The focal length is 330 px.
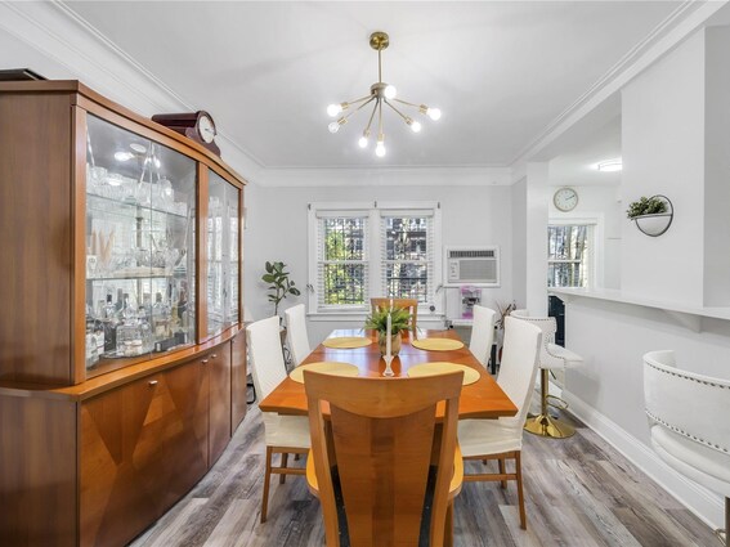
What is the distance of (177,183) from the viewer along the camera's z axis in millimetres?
2129

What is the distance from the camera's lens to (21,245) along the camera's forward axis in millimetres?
1465

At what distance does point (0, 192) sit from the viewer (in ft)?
4.85

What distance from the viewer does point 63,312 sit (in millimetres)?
1438

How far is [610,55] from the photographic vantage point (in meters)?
2.05

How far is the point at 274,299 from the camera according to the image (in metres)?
4.35

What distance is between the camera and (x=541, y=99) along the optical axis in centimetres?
262

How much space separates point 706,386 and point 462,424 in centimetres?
95

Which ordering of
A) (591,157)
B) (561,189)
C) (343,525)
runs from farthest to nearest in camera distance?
(561,189)
(591,157)
(343,525)

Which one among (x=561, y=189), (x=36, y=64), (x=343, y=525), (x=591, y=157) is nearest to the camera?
(x=343, y=525)

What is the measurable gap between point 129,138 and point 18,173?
0.46 m

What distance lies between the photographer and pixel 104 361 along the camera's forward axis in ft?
5.41

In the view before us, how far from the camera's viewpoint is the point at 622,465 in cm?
211

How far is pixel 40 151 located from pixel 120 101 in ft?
3.57

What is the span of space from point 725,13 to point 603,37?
1.68 feet

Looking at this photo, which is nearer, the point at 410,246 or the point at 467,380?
the point at 467,380

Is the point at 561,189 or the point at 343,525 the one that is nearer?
the point at 343,525

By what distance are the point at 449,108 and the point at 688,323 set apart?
221 cm

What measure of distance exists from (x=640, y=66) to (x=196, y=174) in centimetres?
291

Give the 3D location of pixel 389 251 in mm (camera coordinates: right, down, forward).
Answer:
(353, -305, 4618)

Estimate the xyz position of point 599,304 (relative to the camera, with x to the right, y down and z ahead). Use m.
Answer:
(1.84, 0.24, 2.53)

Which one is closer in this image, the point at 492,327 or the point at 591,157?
the point at 492,327

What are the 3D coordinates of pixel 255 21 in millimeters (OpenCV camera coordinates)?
(-587, -1366, 1826)
